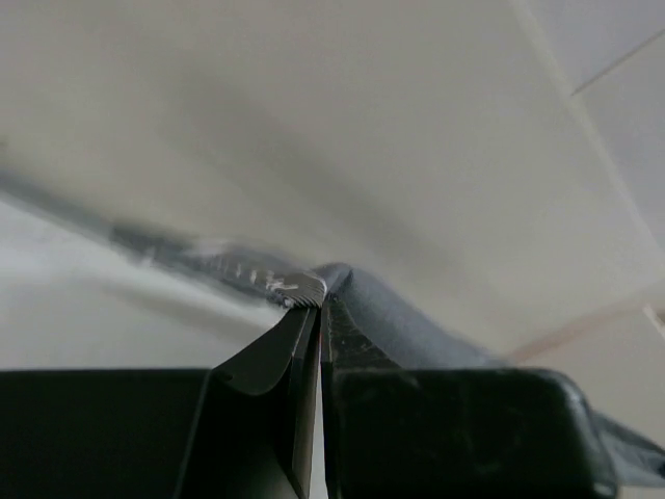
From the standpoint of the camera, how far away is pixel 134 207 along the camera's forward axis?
1.847ft

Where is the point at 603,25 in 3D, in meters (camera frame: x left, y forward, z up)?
(-0.292, 0.438, 0.250)

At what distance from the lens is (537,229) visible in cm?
65.0

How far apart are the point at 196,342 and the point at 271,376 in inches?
22.38

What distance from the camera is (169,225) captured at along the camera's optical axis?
1.935ft

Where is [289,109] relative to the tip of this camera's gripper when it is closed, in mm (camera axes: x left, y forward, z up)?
(48, 322, 185)

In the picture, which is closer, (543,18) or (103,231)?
(543,18)

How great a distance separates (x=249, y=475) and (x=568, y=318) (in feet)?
3.15

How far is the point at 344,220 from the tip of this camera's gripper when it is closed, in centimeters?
46.2

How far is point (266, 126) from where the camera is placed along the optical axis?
485 millimetres

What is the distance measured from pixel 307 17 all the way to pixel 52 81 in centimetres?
28.1

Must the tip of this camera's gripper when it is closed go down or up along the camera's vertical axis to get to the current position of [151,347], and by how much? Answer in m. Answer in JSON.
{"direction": "down", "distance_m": 0.107}

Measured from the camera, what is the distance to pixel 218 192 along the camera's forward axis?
0.55 meters

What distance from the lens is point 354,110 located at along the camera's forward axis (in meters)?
0.48

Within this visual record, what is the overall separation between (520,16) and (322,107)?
0.23 m

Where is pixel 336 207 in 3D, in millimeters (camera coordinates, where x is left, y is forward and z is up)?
(-1, 586, 69)

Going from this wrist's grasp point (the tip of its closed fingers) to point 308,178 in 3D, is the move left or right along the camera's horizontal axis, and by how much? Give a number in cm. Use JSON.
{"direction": "left", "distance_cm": 3.1}

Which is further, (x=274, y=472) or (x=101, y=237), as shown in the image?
(x=101, y=237)

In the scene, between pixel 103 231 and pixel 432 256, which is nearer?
pixel 103 231

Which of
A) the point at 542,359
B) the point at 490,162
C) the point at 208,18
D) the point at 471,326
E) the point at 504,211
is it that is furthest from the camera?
the point at 542,359

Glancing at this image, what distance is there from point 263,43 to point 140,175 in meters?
0.24

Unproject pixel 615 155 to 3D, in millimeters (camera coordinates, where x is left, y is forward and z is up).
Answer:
(-395, 567, 141)

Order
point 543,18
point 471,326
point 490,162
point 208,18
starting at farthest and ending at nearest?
point 471,326 → point 490,162 → point 543,18 → point 208,18

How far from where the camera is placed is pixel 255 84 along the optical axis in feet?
1.47

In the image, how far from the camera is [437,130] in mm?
505

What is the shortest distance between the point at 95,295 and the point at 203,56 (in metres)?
0.33

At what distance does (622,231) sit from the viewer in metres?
0.67
